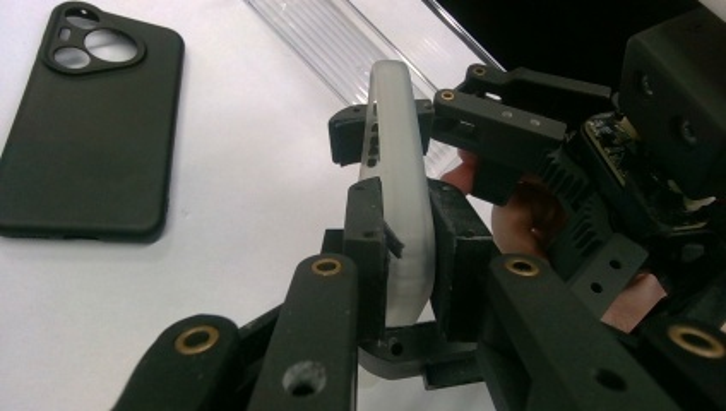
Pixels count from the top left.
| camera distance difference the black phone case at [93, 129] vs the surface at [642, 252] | 10.8cm |
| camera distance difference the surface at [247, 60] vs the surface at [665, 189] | 18.8cm |
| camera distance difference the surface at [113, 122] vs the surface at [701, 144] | 12.2cm |
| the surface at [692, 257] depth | 10.7cm |
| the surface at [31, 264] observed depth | 18.1cm |
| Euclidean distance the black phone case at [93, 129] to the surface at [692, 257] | 28.0cm |
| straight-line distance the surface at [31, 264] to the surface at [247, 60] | 20.1cm |
